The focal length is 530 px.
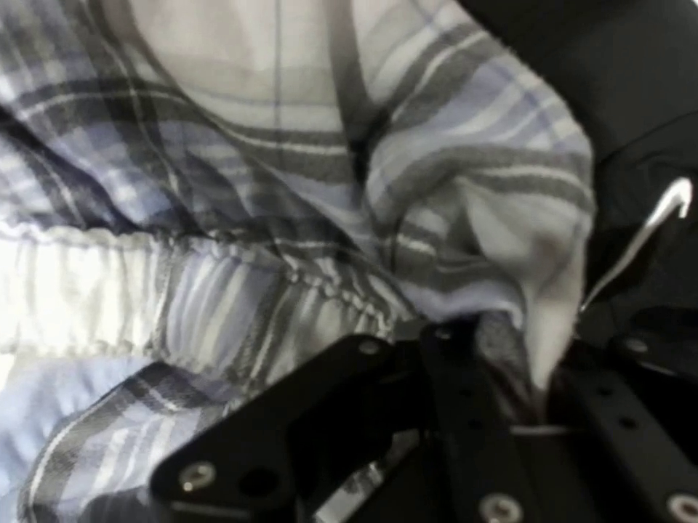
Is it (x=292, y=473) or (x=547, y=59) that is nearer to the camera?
(x=292, y=473)

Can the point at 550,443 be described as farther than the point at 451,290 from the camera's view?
No

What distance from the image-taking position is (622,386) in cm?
9.9

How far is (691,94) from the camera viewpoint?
152mm

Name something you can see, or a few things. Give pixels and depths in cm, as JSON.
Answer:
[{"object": "checked clothes", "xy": [193, 145], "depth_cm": 19.5}]

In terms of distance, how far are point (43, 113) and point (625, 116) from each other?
0.191 meters

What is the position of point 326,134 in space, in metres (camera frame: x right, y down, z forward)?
(-0.007, -0.039, 0.164)

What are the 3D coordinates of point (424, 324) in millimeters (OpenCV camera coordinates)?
(20, 17, 140)

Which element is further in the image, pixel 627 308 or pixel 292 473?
pixel 627 308

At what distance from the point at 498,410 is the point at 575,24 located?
116 millimetres

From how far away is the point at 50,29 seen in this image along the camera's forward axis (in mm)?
185

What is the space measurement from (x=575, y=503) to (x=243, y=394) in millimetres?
128

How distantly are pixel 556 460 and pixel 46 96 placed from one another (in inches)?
7.72

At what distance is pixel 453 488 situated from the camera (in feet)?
0.238

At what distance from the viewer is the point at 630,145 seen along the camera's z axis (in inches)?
5.89

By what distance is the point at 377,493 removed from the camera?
0.275ft

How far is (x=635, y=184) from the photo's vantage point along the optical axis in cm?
15.4

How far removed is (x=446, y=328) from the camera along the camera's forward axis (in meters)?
0.130
